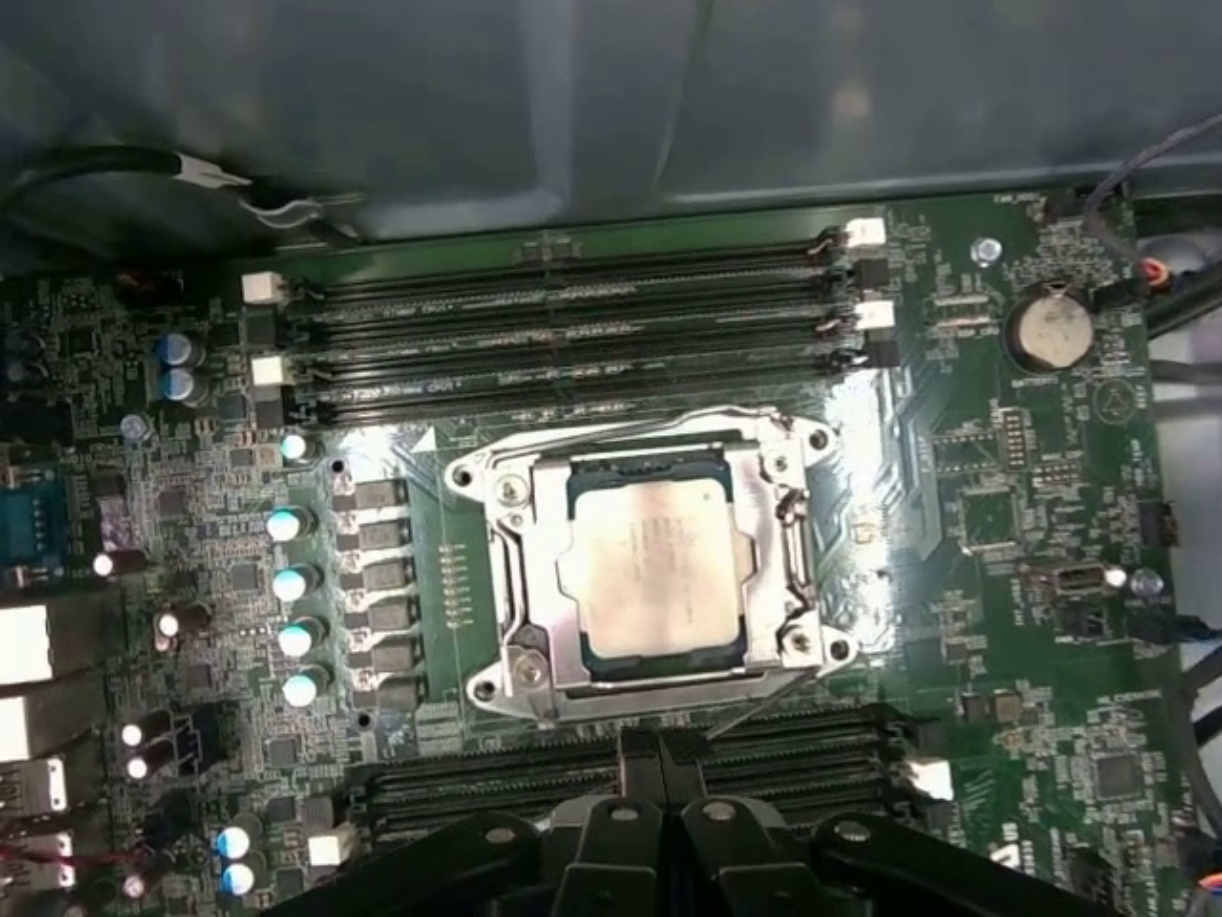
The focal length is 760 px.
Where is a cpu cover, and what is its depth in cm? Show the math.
Location: (539, 572)
Endpoints: (493, 582), (812, 547)
Apparent size = sqrt((812 - 493)^2 + (582 - 547)^2) = 321 px
True size ≈ 8.3 cm
Depth = focal length * true size / apparent size = 760 * 8.3 / 321 = 19.7 cm
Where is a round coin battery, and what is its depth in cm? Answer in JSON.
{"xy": [1051, 329], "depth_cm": 19.9}
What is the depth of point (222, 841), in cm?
18.5
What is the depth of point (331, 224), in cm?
18.9
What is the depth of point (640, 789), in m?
0.13
